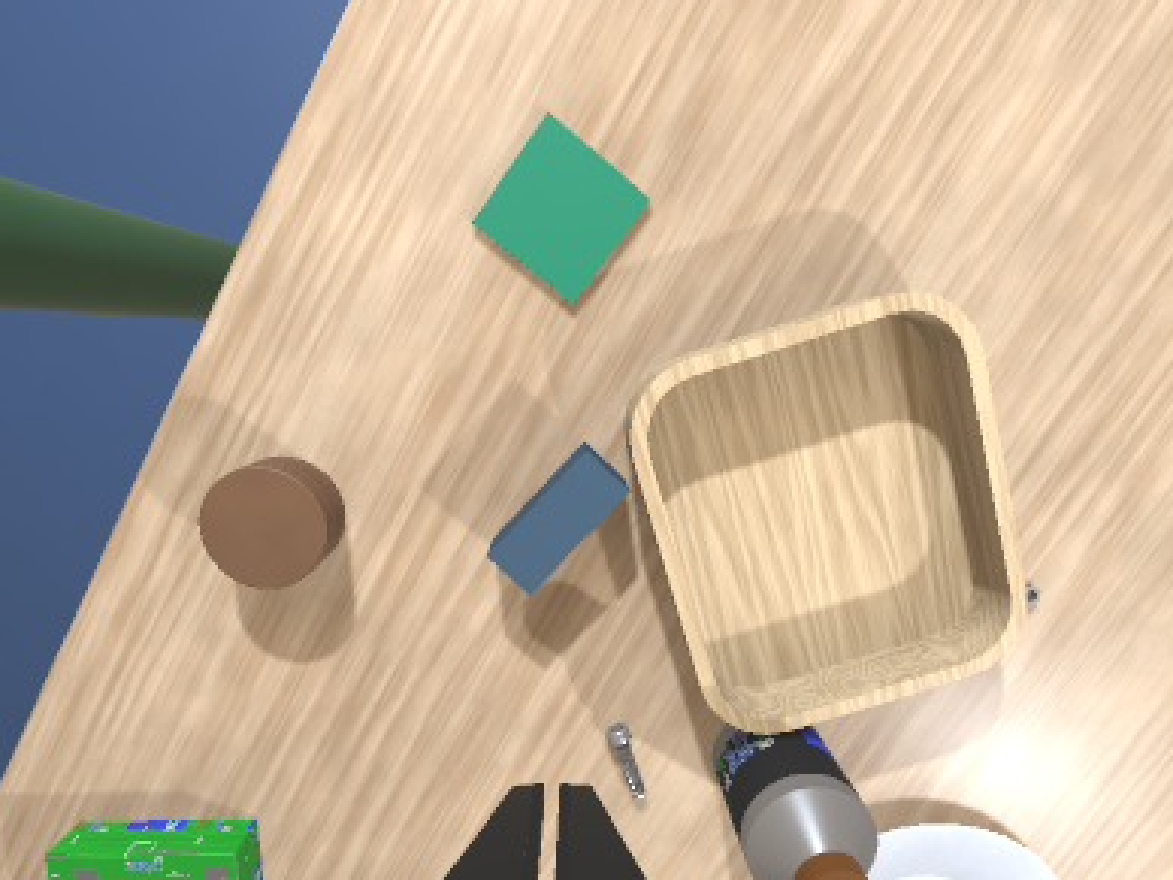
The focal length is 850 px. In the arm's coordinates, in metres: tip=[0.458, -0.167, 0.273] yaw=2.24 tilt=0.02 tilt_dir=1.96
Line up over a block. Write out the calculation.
Block: pixel (557, 518)
Going straight down, the gripper lands at: (560, 507)
Gap right in the image ≈ -0.002 m
Gap up in the image ≈ -0.005 m
Image right, in the arm's axes = (cos(yaw), sin(yaw)) = (cos(2.24), sin(2.24)) = (-0.620, 0.784)
Image up, in the arm's axes = (-sin(yaw), cos(yaw)) = (-0.784, -0.620)
Move = gap right * image right + gap up * image up = -0.002 * (-0.620, 0.784) + (-0.005) * (-0.784, -0.620) = (0.005, 0.002) m
New position = tip + move = (0.458, -0.167) + (0.005, 0.002) = (0.463, -0.165) m
Distance to move = sqrt(0.005^2 + 0.002^2) = 0.005 m
Lined up before the move (within 0.02 m)? 0.005 < 0.02, so yes
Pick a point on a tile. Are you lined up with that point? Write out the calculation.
Tile: pixel (560, 210)
Going straight down, the gripper lands at: (560, 507)
Gap right in the image ≈ 0.002 m
Gap up in the image ≈ 0.128 m
Image right, in the arm's axes = (cos(yaw), sin(yaw)) = (cos(2.24), sin(2.24)) = (-0.620, 0.784)
Image up, in the arm's axes = (-sin(yaw), cos(yaw)) = (-0.784, -0.620)
Move = gap right * image right + gap up * image up = 0.002 * (-0.620, 0.784) + 0.128 * (-0.784, -0.620) = (-0.102, -0.078) m
New position = tip + move = (0.458, -0.167) + (-0.102, -0.078) = (0.356, -0.245) m
Distance to move = sqrt((-0.102)^2 + (-0.078)^2) = 0.128 m
Lined up (within 0.02 m)? 0.128 >= 0.02, so no
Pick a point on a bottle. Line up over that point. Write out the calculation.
Bottle: pixel (799, 824)
Going straight down, the gripper lands at: (560, 507)
Gap right in the image ≈ 0.099 m
Gap up in the image ≈ -0.124 m
Image right, in the arm's axes = (cos(yaw), sin(yaw)) = (cos(2.24), sin(2.24)) = (-0.620, 0.784)
Image up, in the arm's axes = (-sin(yaw), cos(yaw)) = (-0.784, -0.620)
Move = gap right * image right + gap up * image up = 0.099 * (-0.620, 0.784) + (-0.124) * (-0.784, -0.620) = (0.036, 0.154) m
New position = tip + move = (0.458, -0.167) + (0.036, 0.154) = (0.494, -0.013) m
Distance to move = sqrt(0.036^2 + 0.154^2) = 0.158 m
Lined up before the move (within 0.02 m)? 0.158 >= 0.02, so no
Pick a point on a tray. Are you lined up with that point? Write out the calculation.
Tray: pixel (832, 509)
Going straight down, the gripper lands at: (560, 507)
Gap right in the image ≈ 0.135 m
Gap up in the image ≈ -0.008 m
Image right, in the arm's axes = (cos(yaw), sin(yaw)) = (cos(2.24), sin(2.24)) = (-0.620, 0.784)
Image up, in the arm's axes = (-sin(yaw), cos(yaw)) = (-0.784, -0.620)
Move = gap right * image right + gap up * image up = 0.135 * (-0.620, 0.784) + (-0.008) * (-0.784, -0.620) = (-0.077, 0.111) m
New position = tip + move = (0.458, -0.167) + (-0.077, 0.111) = (0.381, -0.056) m
Distance to move = sqrt((-0.077)^2 + 0.111^2) = 0.135 m
Lined up (within 0.02 m)? 0.135 >= 0.02, so no
